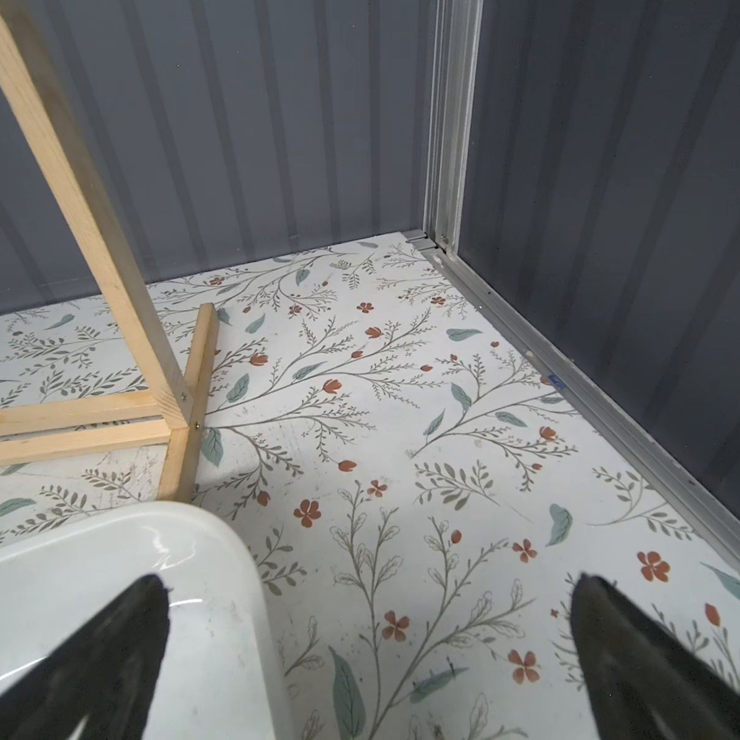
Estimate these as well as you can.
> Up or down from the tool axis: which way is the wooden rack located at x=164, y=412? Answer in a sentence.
To aim directly at the wooden rack located at x=164, y=412, the end effector must shift, in its own frame, down.
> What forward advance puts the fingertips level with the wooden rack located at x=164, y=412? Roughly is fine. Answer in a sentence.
I'd say 0.16 m.
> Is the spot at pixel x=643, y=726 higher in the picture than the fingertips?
No.
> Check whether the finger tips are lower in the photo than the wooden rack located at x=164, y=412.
Yes.
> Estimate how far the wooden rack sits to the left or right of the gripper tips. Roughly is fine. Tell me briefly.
0.14 m left to line up with the wooden rack.
